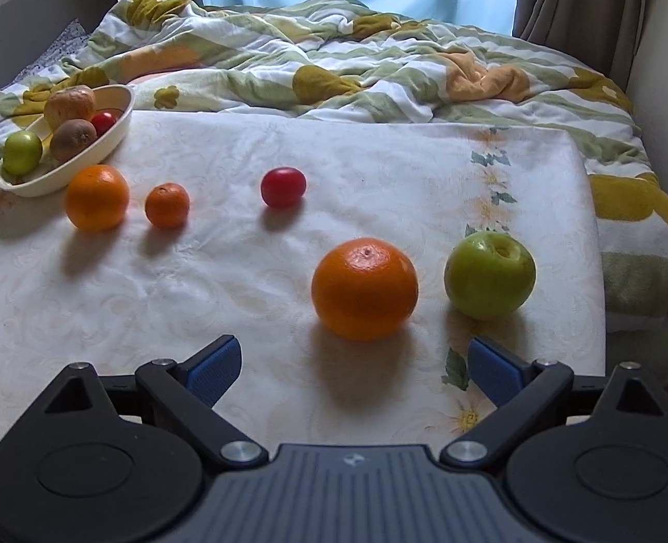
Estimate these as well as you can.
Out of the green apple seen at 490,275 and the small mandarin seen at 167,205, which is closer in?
the green apple
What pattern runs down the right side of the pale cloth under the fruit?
Flowers and green leaves
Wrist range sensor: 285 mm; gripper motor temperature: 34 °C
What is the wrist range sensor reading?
The wrist range sensor reads 285 mm.
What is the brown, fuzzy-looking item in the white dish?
It looks like a kiwi fruit.
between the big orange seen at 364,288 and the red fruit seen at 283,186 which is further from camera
the red fruit
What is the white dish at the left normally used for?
Holding food
